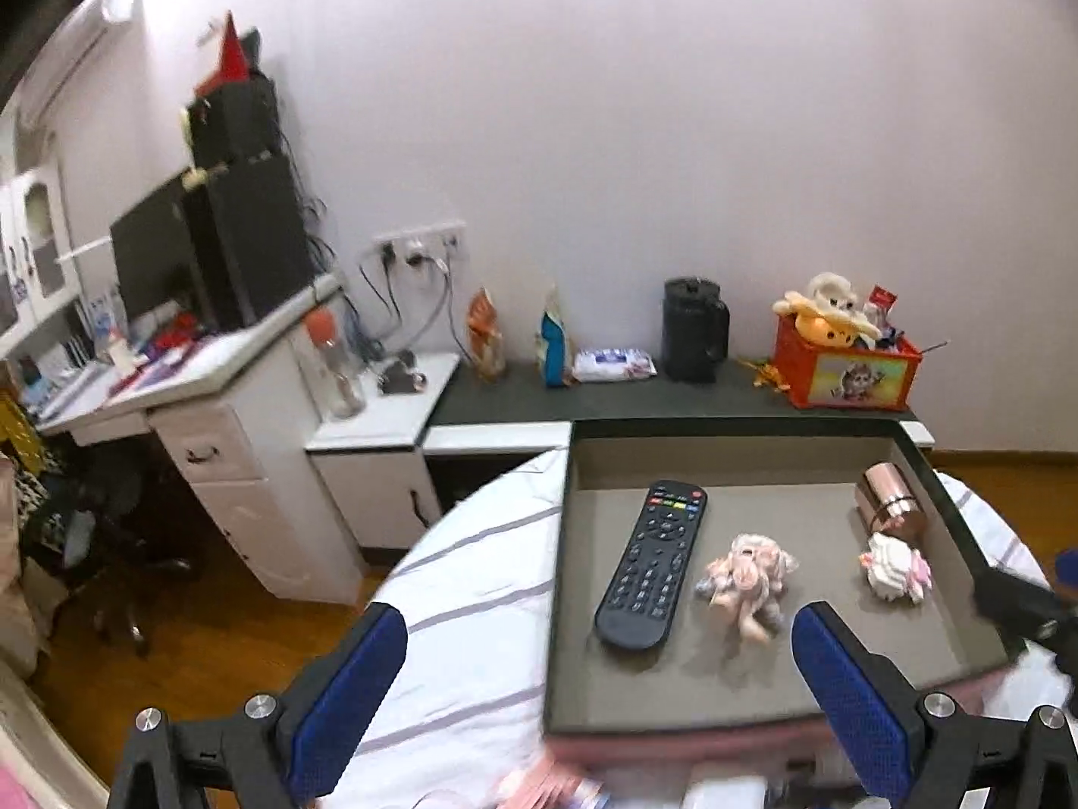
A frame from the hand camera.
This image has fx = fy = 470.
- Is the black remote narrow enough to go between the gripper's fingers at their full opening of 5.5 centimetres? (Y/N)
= Y
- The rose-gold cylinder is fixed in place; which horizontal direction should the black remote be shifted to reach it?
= right
